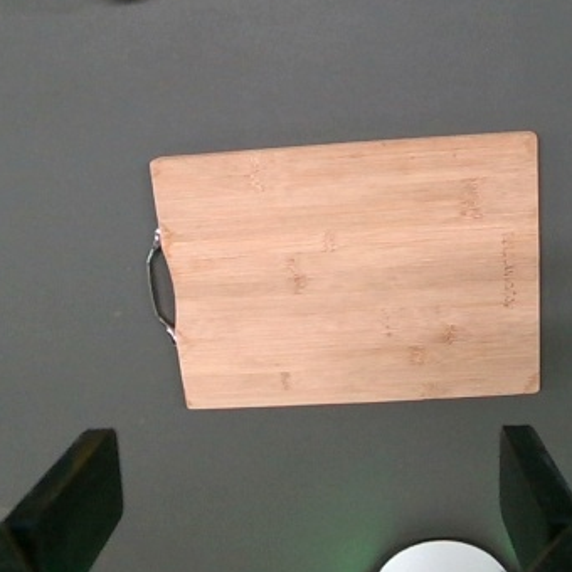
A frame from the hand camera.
- Are the gripper fingertips closer than 21 cm to the wooden cutting board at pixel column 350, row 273? Write 1 for yes and 0 for no.
= 0
